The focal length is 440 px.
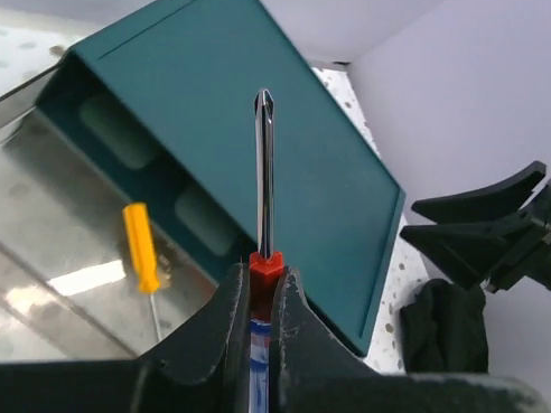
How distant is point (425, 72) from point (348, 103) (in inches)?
6.47

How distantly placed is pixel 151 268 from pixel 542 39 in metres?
0.749

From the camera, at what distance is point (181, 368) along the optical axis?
0.225 ft

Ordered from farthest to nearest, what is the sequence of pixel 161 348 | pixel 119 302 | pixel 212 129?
pixel 119 302 > pixel 212 129 > pixel 161 348

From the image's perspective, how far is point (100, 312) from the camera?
0.394 m

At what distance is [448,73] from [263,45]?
53.8 cm

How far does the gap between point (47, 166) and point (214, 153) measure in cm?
17.8

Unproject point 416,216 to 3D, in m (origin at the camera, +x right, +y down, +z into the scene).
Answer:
(0.292, 0.021, 0.897)

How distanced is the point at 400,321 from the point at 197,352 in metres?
0.709

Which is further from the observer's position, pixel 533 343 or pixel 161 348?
pixel 533 343

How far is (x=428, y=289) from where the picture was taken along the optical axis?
76.4 centimetres

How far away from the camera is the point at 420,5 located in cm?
78.1

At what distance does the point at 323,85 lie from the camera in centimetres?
47.7

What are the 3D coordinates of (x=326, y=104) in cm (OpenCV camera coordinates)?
(5.6, -11.2, 47.6)

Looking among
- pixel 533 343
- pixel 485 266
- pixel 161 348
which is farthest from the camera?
pixel 533 343

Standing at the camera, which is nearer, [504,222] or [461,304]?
[504,222]

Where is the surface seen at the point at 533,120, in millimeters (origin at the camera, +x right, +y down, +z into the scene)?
(455, -152, 748)

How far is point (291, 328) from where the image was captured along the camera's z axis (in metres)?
0.090

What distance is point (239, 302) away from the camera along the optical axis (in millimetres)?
107

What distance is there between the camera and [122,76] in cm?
29.3

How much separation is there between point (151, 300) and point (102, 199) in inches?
4.31

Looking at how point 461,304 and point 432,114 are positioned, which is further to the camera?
point 432,114

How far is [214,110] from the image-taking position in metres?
0.347
